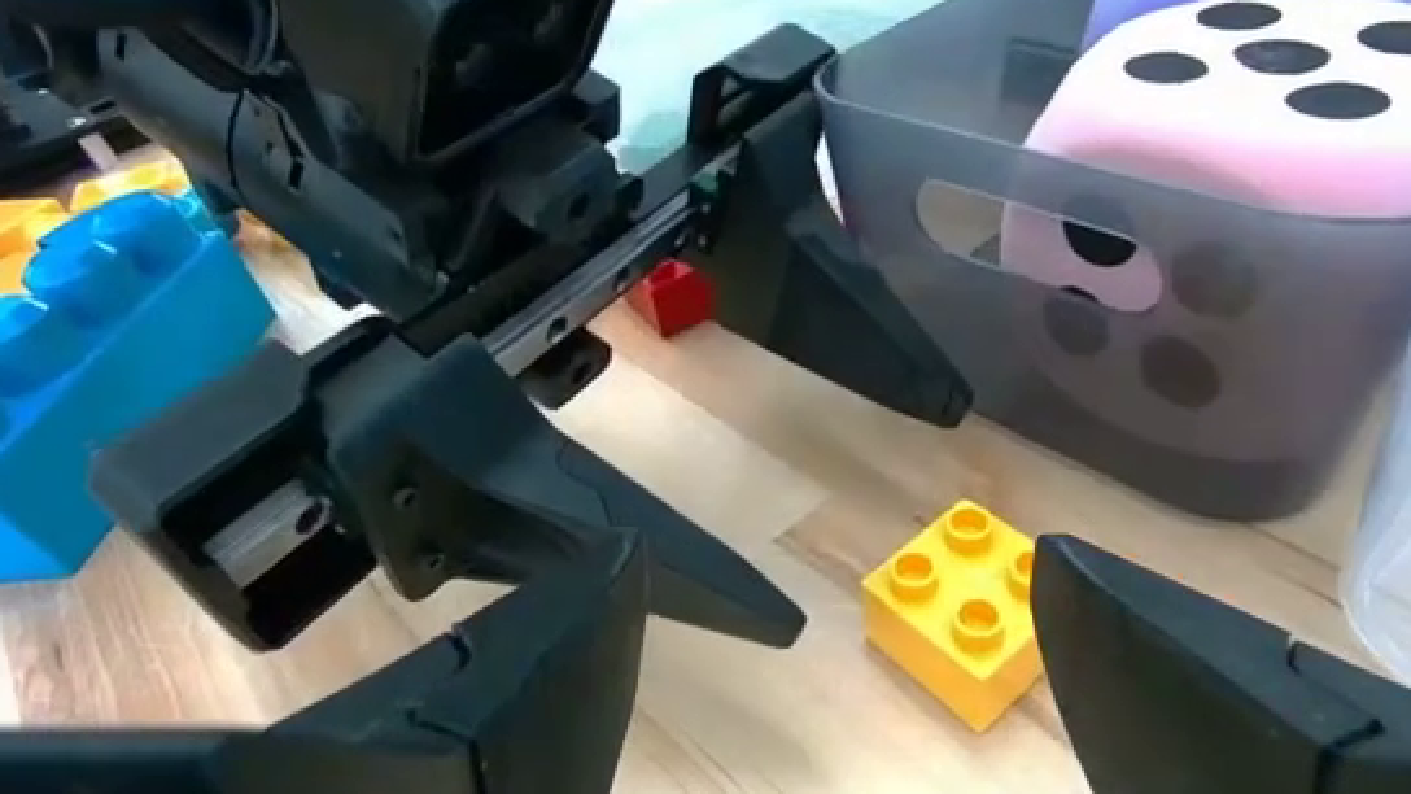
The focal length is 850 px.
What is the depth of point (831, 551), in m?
0.200
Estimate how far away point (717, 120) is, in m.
0.213
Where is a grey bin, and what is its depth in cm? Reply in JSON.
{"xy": [1178, 393], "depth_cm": 17.3}
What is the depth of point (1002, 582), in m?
0.165
